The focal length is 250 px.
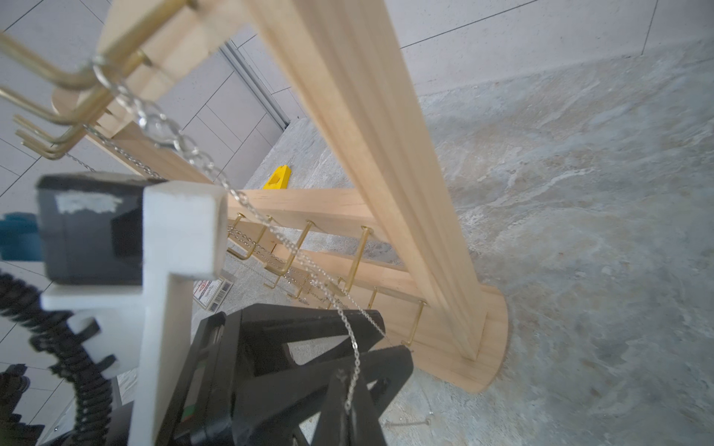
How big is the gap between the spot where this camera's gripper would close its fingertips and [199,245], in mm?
69

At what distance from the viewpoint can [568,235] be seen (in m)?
0.23

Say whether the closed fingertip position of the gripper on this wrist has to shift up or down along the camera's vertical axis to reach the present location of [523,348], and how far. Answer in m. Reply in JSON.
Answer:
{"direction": "down", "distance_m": 0.037}

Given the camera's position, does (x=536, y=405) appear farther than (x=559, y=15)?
No

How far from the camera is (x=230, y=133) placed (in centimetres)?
69.8

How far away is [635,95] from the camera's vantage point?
264 mm

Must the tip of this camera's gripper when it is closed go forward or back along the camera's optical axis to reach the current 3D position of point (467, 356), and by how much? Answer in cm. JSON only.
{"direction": "forward", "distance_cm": 11.4}

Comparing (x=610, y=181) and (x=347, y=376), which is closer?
(x=347, y=376)

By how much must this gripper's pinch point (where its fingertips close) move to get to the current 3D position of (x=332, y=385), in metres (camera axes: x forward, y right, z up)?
(-0.012, -0.005, 0.004)

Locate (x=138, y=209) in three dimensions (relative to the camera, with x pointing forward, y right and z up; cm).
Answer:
(7.2, -6.0, 0.7)

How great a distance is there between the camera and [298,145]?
0.63 metres

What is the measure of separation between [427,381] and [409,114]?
22.9 centimetres

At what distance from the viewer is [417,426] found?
218mm

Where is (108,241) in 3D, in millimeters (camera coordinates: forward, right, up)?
(73, -70, -1)

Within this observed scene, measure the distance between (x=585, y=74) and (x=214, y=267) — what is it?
44.7cm

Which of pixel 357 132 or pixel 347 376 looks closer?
pixel 357 132

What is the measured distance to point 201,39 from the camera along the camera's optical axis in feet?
0.21

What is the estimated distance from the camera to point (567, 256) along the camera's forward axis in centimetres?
22.4

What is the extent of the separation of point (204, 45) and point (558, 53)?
18.10 inches

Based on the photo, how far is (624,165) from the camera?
0.778ft

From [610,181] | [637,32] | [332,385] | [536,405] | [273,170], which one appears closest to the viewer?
[332,385]

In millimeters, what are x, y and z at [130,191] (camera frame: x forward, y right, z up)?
(71, -61, 12)

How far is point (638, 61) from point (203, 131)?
79.4cm

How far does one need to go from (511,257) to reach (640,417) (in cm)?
12.7

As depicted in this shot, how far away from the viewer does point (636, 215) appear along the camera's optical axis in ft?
0.70

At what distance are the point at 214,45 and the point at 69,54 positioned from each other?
70.5 centimetres

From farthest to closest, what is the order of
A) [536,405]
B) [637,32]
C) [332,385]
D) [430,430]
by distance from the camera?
[637,32] > [430,430] > [536,405] > [332,385]
